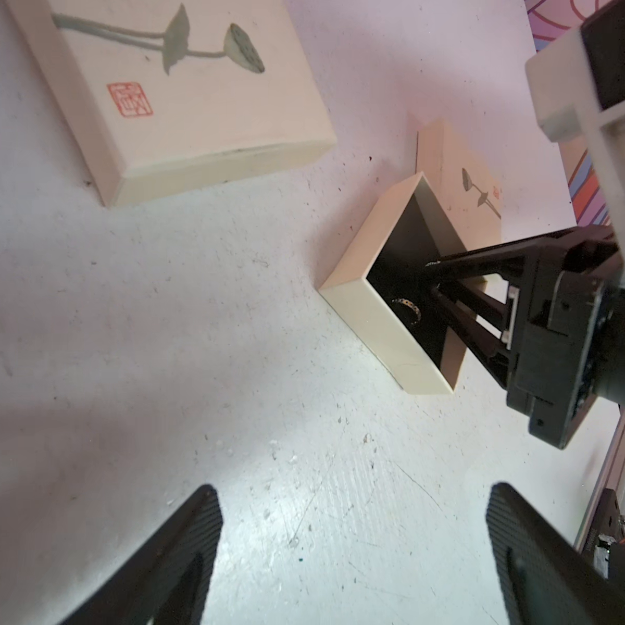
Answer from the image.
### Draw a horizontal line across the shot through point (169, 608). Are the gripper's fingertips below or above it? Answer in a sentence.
The gripper's fingertips appear above point (169, 608) in the shot.

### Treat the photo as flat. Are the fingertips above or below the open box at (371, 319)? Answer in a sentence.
In the photo, the fingertips are below the open box at (371, 319).

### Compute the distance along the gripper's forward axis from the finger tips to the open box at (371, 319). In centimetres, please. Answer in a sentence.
Only counting the approach direction, the open box at (371, 319) is forward of the fingertip plane by 9.2 cm.

